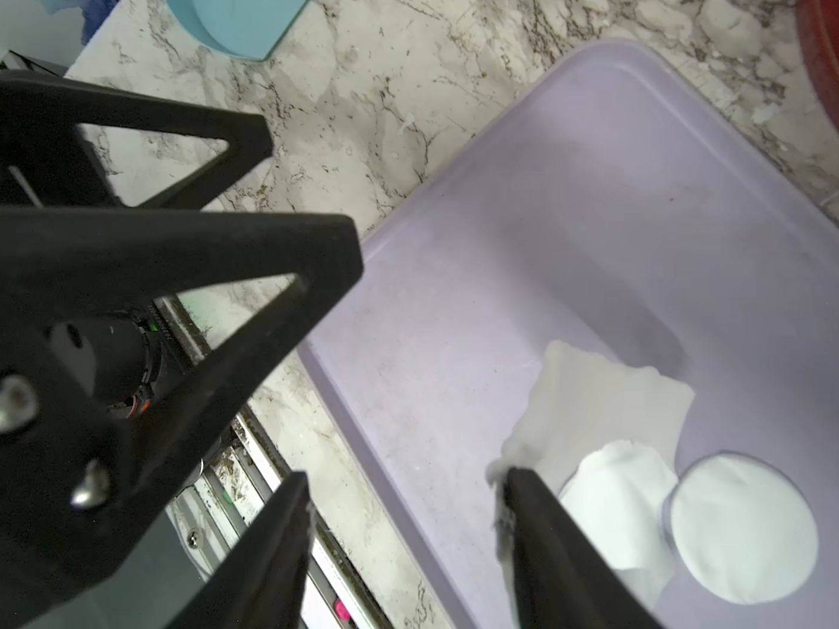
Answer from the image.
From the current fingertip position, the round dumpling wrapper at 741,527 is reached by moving 0.169 metres right, 0.107 metres down and 0.063 metres forward.
